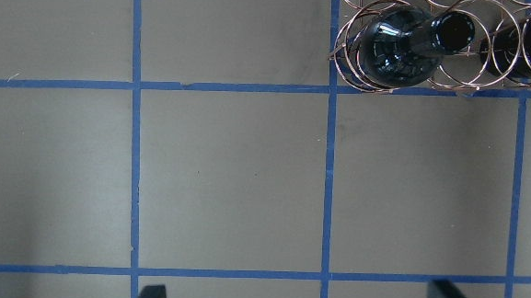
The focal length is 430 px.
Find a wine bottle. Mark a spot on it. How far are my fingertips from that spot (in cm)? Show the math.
Where the fingertips would meet: pixel (294, 291), depth: about 16.0 cm
Wine bottle: pixel (398, 51), depth: about 34.5 cm
Forward = object depth - fingertip depth = 34.5 - 16.0 = 18.5 cm
Right of the fingertips: about 9.7 cm
Down from the fingertips: about -12.5 cm
Distance = sqrt(forward^2 + right^2 + down^2) = sqrt(18.5^2 + 9.7^2 + (-12.5)^2) = 24.3 cm
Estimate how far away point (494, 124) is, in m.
0.532
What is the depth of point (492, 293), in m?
0.548
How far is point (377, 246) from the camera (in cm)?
54.4
